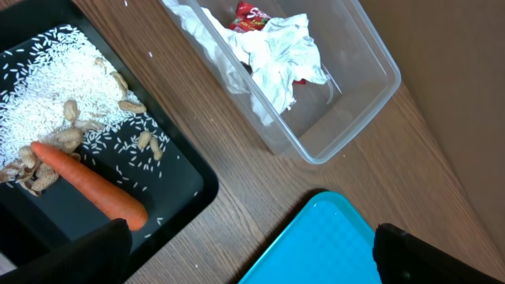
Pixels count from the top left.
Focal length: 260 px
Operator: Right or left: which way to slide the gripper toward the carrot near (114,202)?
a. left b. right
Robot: a.
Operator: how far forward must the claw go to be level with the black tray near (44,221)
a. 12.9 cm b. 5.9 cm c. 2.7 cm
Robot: a.
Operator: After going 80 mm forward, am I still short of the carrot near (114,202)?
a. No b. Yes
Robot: b.
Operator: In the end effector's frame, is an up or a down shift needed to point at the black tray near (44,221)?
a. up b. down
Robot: b.
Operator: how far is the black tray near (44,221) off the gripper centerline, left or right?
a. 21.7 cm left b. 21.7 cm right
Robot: a.
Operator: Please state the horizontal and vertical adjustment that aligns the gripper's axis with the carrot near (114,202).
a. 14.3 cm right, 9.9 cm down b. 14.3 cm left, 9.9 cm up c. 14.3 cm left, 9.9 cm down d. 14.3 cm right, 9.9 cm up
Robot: c.
